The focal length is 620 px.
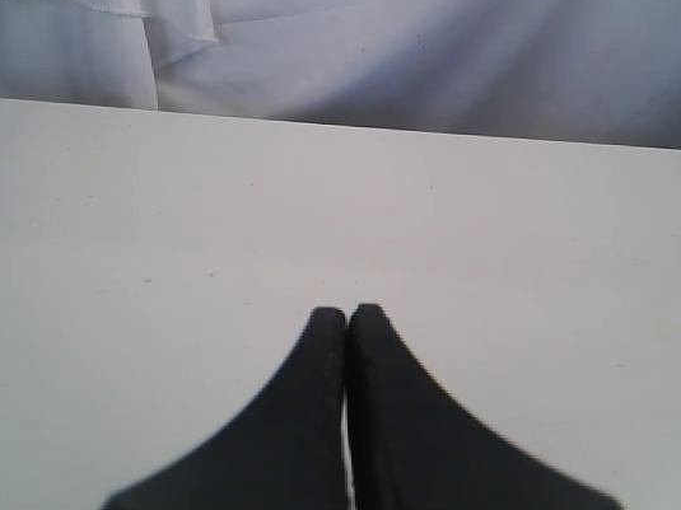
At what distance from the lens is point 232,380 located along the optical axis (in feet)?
1.198

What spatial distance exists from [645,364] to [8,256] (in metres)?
0.431

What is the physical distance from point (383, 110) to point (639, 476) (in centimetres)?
62.1

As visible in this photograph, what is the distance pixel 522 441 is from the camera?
342 millimetres

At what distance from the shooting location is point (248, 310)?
16.28 inches

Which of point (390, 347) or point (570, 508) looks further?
point (390, 347)

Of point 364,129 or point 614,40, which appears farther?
point 614,40

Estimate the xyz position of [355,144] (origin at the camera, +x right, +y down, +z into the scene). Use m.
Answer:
(0.015, -0.112, 0.625)

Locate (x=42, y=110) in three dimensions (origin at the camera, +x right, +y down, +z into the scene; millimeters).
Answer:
(-311, -152, 651)

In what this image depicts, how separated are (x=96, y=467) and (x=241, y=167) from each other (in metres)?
0.316

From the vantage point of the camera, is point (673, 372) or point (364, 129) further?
point (364, 129)

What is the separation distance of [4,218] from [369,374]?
0.477m

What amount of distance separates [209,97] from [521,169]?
466 mm

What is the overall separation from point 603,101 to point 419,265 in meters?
0.540

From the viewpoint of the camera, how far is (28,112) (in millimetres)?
643

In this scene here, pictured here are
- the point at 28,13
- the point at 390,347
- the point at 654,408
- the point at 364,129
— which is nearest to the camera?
the point at 390,347

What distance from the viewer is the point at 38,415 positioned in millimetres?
341

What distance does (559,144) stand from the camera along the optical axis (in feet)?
2.130

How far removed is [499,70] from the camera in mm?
831

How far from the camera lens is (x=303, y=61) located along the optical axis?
826 mm

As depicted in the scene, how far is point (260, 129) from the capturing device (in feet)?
2.106

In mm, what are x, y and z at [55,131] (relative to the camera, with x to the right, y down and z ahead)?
(-279, -121, 611)

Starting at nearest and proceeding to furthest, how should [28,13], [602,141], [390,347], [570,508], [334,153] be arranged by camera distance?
[570,508]
[390,347]
[334,153]
[28,13]
[602,141]
